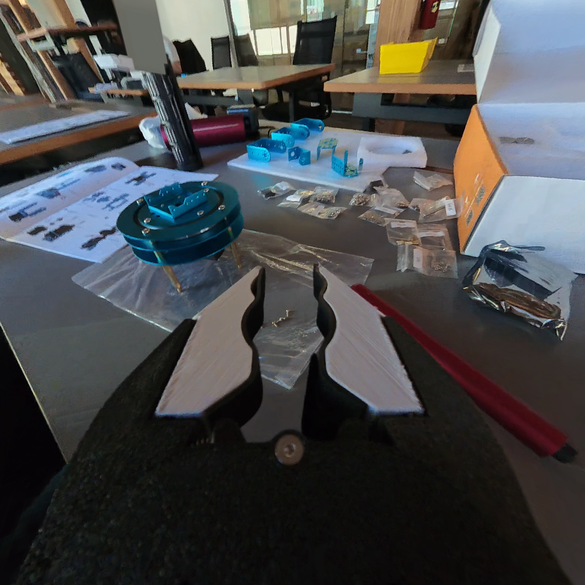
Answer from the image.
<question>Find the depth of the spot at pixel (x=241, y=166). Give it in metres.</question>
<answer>about 0.513 m</answer>
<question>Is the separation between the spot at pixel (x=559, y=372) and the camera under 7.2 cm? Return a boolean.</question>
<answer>false</answer>
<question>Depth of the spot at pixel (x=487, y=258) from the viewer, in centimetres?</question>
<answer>about 23.5 cm</answer>
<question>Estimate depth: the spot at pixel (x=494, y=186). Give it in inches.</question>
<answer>about 8.6 in</answer>
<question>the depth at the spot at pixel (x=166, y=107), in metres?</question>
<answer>about 0.446 m</answer>
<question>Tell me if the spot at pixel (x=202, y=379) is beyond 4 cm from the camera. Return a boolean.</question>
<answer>true</answer>
